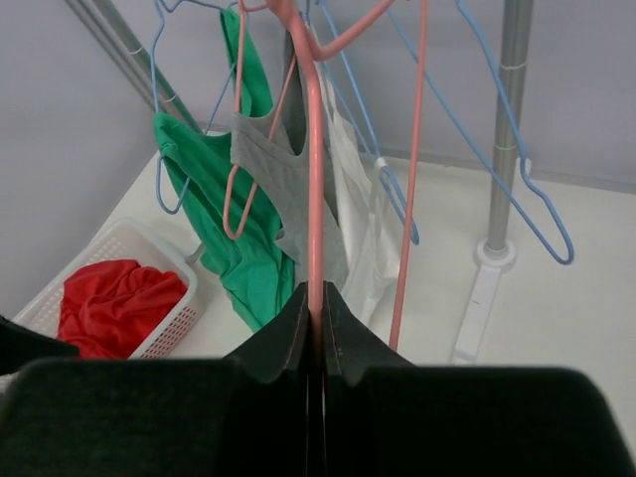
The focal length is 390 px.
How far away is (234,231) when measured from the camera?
520 millimetres

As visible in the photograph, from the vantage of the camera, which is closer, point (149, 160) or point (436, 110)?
point (436, 110)

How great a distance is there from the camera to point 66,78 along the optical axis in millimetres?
804

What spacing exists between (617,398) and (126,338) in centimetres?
68.5

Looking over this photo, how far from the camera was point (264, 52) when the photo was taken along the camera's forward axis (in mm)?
703

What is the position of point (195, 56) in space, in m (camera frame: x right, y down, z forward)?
(-0.252, -0.381, 0.783)

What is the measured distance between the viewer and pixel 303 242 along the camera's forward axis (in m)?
0.54

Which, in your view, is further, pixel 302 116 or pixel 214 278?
pixel 214 278

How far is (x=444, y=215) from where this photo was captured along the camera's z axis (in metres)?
0.66

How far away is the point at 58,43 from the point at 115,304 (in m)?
0.57

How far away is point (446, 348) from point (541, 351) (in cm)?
12.2

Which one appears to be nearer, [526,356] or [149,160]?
[526,356]

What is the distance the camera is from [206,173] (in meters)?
0.45

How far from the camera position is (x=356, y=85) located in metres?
0.68

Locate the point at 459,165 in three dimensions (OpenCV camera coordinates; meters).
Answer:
(0.257, -0.143, 0.708)

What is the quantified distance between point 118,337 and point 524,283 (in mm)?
623

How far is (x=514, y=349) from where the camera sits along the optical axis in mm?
531

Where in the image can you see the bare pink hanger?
(315, 199)
